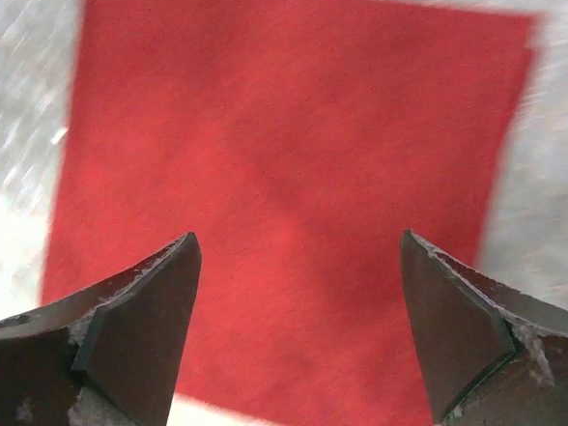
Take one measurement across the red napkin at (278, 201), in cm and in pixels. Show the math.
True span ≈ 24.9 cm
Edges: (63, 171), (479, 230)
Span in pixels = √((479 - 63)² + (230 - 171)²) = 420 px
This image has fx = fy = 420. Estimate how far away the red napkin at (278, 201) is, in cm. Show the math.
Distance = focal length × true span / span in pixels = 420 × 24.9 / 420 = 24.9 cm
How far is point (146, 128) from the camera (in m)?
0.25
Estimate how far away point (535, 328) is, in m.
0.07
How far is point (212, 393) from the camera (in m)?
0.25
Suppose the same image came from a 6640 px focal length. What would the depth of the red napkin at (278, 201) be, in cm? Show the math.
Distance = focal length × true span / span in pixels = 6640 × 24.9 / 420 = 393.7 cm
